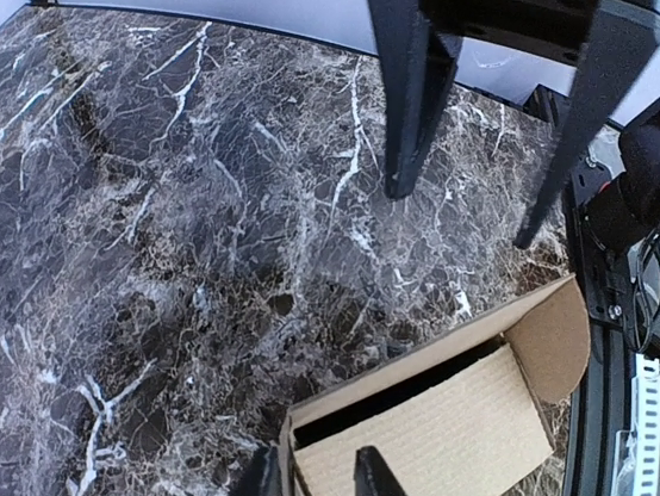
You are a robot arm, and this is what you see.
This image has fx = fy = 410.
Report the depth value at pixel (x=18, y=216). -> about 0.259 metres
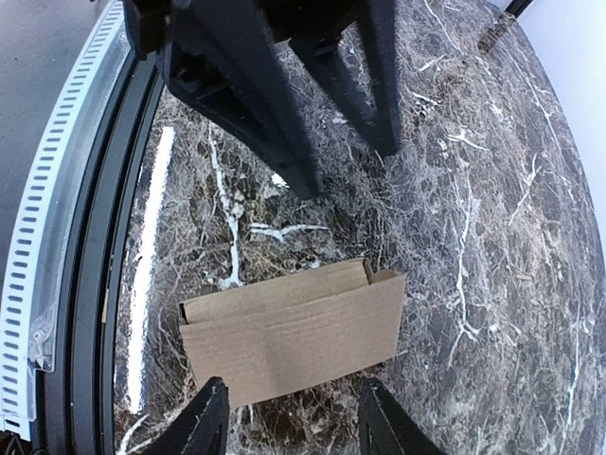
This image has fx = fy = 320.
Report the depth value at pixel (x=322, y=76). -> about 0.135 metres
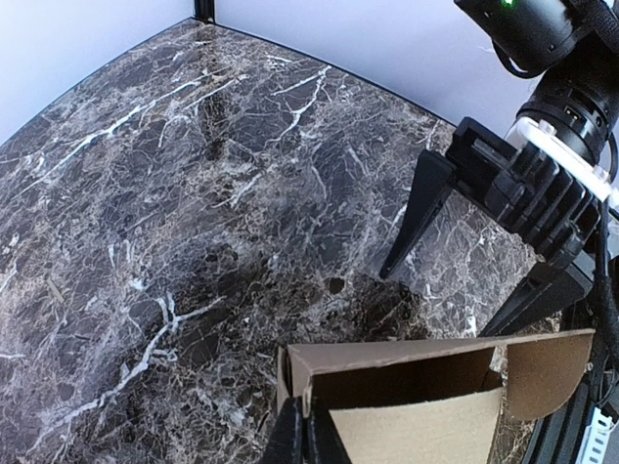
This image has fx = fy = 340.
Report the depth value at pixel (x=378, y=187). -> about 0.343 metres
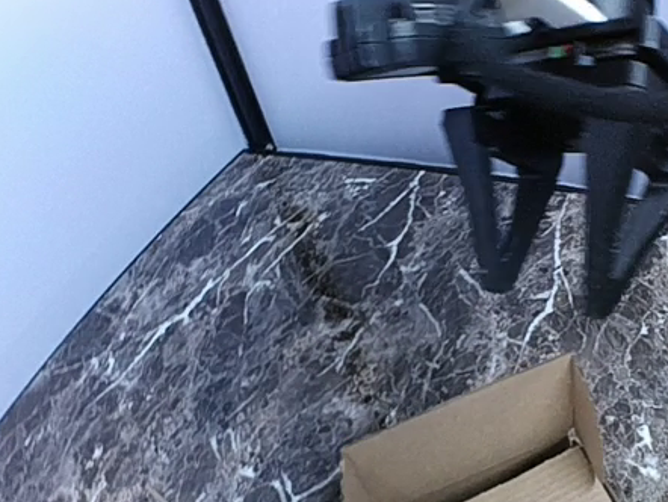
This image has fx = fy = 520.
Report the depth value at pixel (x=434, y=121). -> about 0.638 metres
